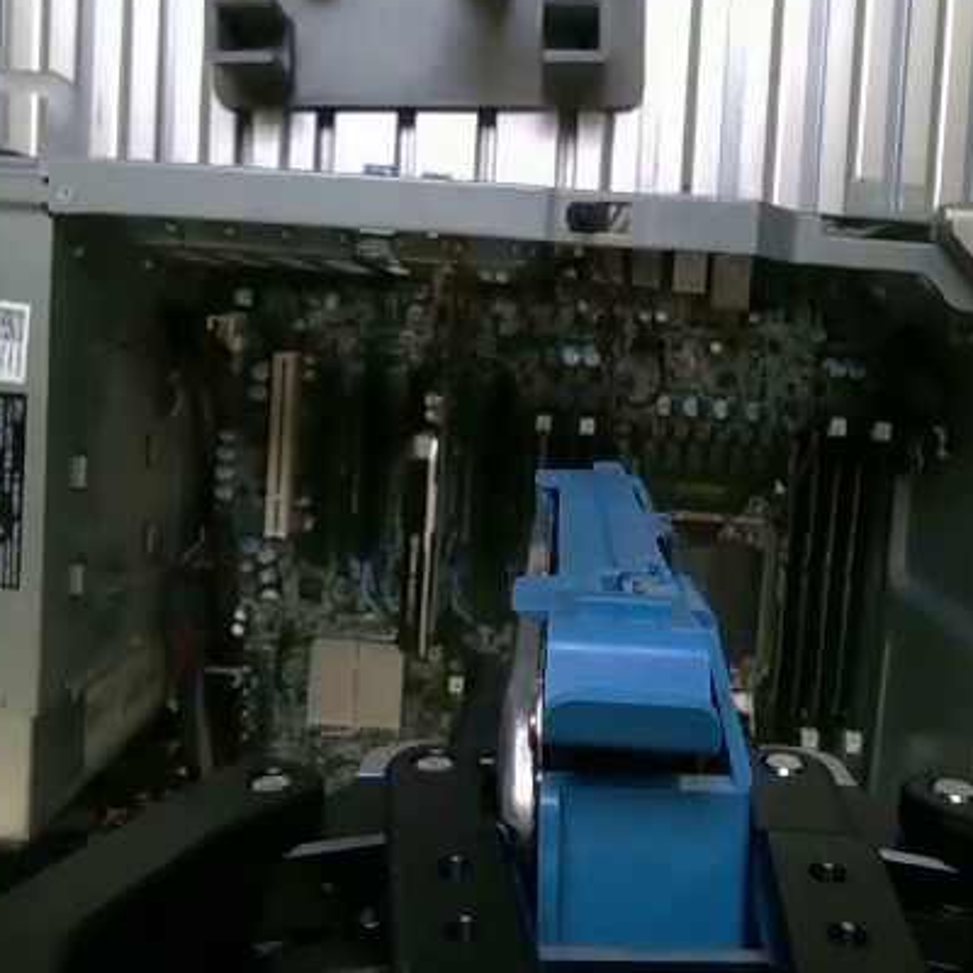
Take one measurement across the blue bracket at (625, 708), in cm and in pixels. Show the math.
Real size ≈ 2.1 cm
Endpoints: (544, 715), (731, 701)
Size in pixels = √((731 − 544)² + (715 − 701)²) = 188 px
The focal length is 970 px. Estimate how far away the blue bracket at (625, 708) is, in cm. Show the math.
Depth = focal length × real size / size in pixels = 970 × 2.1 / 188 = 10.8 cm
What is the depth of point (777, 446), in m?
0.460
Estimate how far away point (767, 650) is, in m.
0.467
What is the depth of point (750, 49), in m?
0.462
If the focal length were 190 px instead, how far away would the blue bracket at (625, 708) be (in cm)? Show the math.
Depth = focal length × real size / size in pixels = 190 × 2.1 / 188 = 2.1 cm
